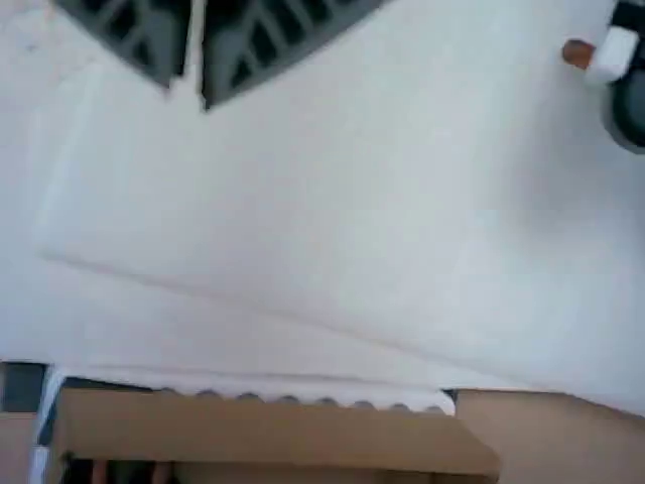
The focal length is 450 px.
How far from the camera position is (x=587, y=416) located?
263mm

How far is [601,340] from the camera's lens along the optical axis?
0.856ft

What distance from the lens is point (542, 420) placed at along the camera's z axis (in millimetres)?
265

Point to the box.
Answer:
[262,434]

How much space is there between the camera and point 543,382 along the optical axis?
262mm

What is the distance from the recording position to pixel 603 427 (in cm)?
26.0
